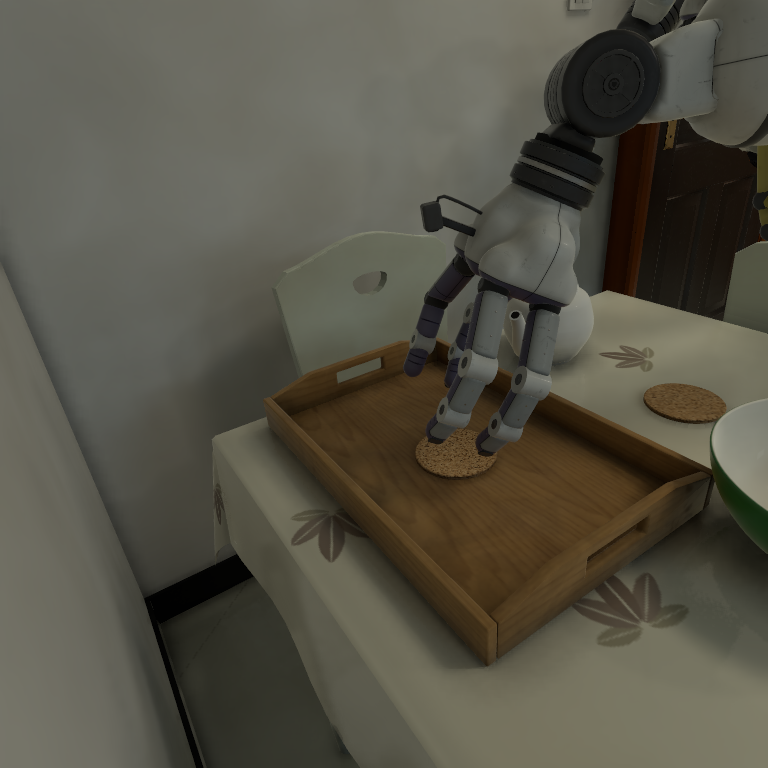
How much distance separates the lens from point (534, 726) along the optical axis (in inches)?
15.37

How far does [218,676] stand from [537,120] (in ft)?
5.348

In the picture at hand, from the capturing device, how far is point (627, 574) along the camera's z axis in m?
0.501

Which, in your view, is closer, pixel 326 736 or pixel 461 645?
pixel 461 645

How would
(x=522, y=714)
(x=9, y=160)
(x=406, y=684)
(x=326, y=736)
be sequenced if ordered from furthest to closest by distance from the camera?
(x=326, y=736)
(x=9, y=160)
(x=406, y=684)
(x=522, y=714)

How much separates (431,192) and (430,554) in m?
1.079

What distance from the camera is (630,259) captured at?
175.2 centimetres

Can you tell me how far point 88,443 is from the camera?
1.145 metres

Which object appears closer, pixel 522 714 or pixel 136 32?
pixel 522 714

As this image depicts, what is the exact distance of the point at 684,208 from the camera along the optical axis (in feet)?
6.016

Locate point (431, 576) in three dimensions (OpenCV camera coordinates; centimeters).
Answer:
(4.1, 16.5, 46.5)

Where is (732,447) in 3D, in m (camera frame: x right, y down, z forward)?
(0.352, 0.064, 0.548)

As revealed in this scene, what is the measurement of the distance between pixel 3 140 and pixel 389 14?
2.607 feet

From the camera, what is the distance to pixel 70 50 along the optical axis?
2.944ft

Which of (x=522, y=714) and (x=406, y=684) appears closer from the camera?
(x=522, y=714)

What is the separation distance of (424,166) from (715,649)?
3.915 ft

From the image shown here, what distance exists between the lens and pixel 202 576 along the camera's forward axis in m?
1.416

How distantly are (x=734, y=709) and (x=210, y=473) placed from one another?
1.160 meters

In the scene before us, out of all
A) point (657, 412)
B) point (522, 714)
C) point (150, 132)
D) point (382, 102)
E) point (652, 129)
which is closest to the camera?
point (522, 714)

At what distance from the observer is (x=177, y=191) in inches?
41.81

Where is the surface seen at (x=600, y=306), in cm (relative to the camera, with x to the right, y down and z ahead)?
(42.8, -15.3, 107.2)

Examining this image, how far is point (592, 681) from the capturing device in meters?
0.416

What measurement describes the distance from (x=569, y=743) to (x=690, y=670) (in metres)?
0.117
